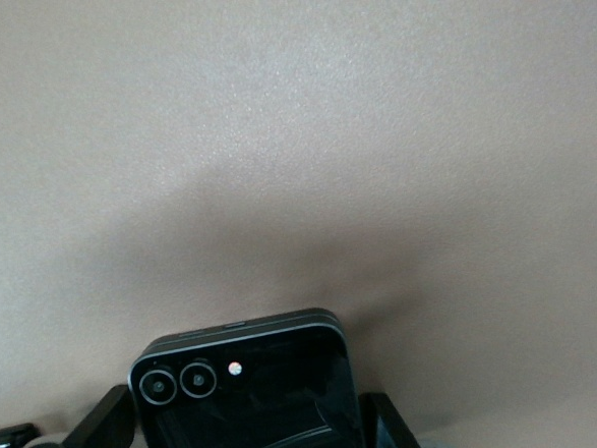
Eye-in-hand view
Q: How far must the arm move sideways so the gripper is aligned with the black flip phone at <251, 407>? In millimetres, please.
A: 3 mm right, more or less.
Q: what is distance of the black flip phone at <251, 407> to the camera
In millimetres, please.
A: That's 123 mm.
